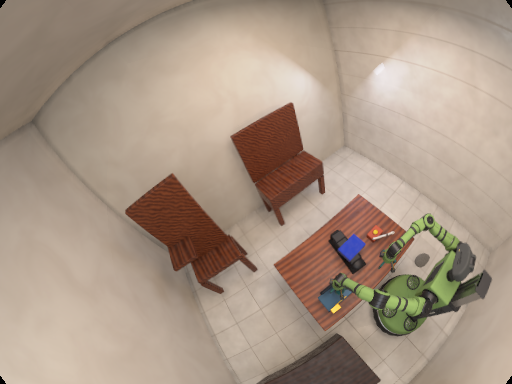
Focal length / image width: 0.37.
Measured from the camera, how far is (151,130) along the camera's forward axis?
1.340m

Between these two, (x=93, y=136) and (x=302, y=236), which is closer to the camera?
(x=93, y=136)

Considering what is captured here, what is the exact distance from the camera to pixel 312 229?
2.064 m

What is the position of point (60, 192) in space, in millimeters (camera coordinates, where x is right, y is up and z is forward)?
(-1420, -4, 854)

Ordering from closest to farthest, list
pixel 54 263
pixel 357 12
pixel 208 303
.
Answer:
pixel 54 263 < pixel 357 12 < pixel 208 303

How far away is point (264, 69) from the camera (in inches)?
59.54

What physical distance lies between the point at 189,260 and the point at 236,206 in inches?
41.89

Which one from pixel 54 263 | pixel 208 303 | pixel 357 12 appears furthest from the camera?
pixel 208 303

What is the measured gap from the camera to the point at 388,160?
207.0cm

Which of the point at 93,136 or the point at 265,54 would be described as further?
the point at 265,54

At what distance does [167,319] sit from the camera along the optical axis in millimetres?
1221

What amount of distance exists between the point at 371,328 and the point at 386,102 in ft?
7.525

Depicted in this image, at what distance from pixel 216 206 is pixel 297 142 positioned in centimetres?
117.8

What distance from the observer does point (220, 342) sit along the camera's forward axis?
1.512 m

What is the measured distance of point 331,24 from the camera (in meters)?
1.423

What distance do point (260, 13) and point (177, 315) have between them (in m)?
2.826

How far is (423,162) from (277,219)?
6.174 feet

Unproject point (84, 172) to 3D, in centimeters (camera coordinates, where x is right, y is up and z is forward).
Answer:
(-148.0, 16.8, 116.0)

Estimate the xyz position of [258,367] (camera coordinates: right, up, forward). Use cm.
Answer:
(2.4, -165.7, 125.1)

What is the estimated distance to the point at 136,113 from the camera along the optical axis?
1.197 meters

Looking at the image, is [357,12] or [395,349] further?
[357,12]

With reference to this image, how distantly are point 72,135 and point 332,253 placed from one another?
2.317m

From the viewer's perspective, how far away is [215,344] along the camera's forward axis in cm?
150.5
